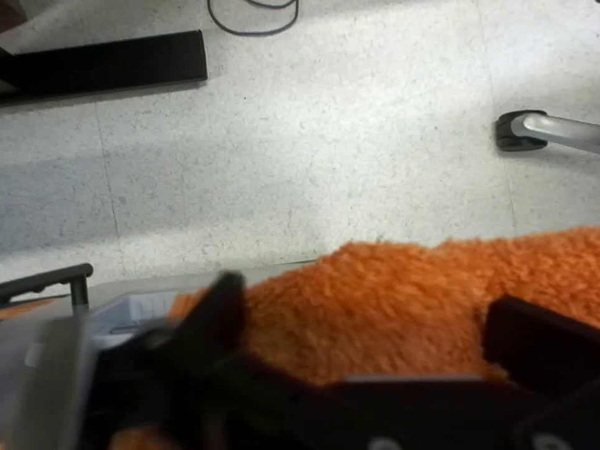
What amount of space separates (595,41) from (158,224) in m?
0.736

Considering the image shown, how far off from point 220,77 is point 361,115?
22.7 cm

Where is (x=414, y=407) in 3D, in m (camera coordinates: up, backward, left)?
(-0.033, -0.084, -0.021)

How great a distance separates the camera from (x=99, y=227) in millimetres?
701

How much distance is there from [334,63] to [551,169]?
14.92 inches

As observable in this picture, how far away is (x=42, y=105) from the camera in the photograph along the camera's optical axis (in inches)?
27.28

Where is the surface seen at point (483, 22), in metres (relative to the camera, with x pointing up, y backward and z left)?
(0.314, -0.721, -0.283)

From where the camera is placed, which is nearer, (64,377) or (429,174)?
(64,377)

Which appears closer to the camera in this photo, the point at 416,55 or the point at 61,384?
the point at 61,384

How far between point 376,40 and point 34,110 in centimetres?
54.0

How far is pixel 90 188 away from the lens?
27.52 inches

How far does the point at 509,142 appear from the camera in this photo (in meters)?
0.704

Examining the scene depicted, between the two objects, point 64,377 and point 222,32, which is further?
point 222,32

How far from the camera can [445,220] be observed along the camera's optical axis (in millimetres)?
729

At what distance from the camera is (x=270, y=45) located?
707 mm

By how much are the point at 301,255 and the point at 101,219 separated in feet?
1.039

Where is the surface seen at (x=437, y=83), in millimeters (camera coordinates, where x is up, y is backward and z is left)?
(221, -722, -213)

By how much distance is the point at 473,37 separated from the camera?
72.2 cm

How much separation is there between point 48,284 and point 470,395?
39.8 cm

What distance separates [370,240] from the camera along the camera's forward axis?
72.7 centimetres

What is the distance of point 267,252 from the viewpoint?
28.24 inches
